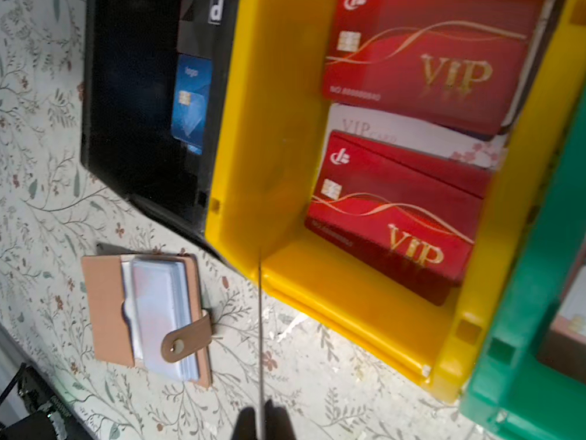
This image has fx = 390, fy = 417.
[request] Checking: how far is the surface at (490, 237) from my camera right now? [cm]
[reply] 12.5 cm
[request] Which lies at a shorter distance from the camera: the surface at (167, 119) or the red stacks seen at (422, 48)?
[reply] The red stacks seen at (422, 48)
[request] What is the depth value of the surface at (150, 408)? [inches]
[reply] 15.4 in
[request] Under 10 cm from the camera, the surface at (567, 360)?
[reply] Nope
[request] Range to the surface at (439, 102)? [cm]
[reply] 17.9 cm
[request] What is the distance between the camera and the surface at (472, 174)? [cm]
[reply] 18.4 cm
